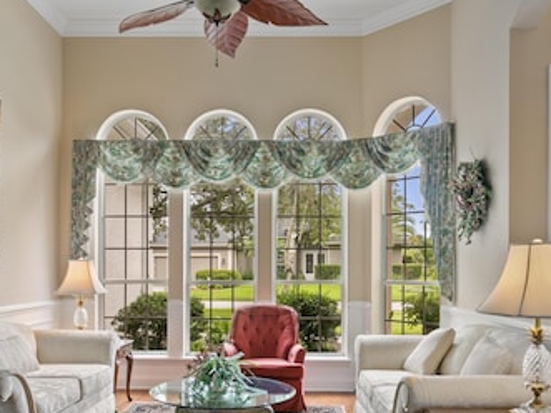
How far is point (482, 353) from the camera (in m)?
3.309
